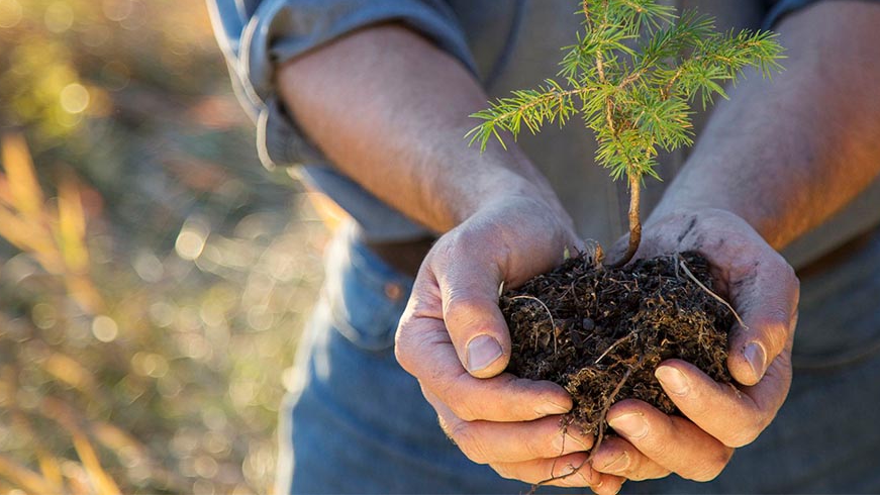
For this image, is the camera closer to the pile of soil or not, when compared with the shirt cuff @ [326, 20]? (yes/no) yes
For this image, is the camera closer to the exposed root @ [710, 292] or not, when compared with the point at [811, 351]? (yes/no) yes
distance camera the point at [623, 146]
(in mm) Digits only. 866
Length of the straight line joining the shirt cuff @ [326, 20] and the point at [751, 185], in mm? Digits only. 286
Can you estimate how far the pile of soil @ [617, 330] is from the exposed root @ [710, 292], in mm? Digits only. 54
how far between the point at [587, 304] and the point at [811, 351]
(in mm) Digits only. 255
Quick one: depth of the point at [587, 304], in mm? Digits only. 851
